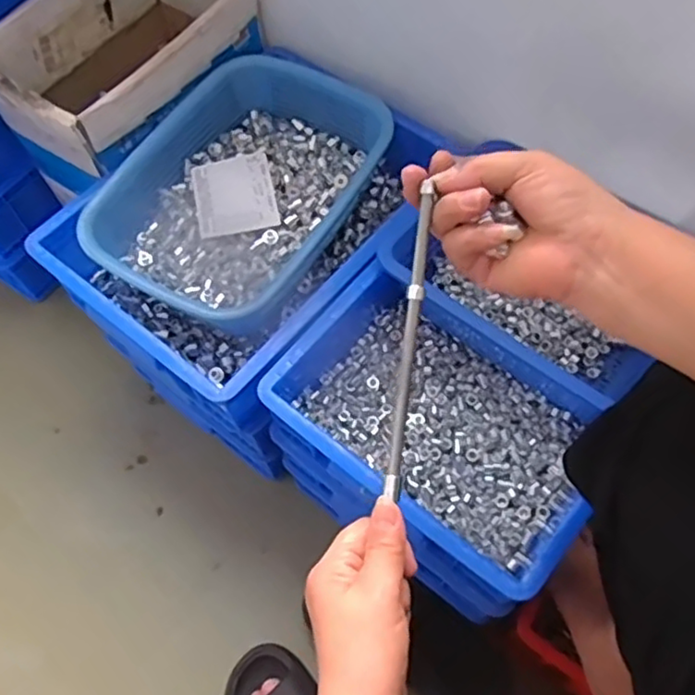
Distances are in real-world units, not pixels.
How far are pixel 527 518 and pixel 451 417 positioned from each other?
126mm

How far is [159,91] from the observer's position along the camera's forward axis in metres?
0.739

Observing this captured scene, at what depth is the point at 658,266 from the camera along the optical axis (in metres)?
0.348

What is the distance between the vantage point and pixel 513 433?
0.652 meters

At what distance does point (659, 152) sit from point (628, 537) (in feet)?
1.389

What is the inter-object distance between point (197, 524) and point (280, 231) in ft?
1.343

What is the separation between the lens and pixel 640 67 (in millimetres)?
616

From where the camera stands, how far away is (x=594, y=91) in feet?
2.182

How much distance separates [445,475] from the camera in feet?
2.123

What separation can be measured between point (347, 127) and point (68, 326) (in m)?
0.541

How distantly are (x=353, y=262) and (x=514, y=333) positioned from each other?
0.191m

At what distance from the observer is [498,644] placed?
76.5cm

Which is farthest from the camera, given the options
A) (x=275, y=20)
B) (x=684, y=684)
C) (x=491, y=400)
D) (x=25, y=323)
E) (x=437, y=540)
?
(x=25, y=323)

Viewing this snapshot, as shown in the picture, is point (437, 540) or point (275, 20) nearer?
point (437, 540)

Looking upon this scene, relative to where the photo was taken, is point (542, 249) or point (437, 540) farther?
point (437, 540)

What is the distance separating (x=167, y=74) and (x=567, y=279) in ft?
1.837

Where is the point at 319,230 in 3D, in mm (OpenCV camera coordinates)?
(-32, -131, 727)

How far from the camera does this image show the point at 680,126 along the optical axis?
2.078 ft

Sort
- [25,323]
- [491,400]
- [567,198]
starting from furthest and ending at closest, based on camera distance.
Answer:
[25,323] → [491,400] → [567,198]

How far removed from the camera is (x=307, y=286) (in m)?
0.739

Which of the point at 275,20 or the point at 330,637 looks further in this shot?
the point at 275,20

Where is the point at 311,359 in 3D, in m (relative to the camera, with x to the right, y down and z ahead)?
(-0.039, 0.013, 0.710)

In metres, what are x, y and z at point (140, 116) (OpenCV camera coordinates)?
(-0.237, -0.263, 0.738)
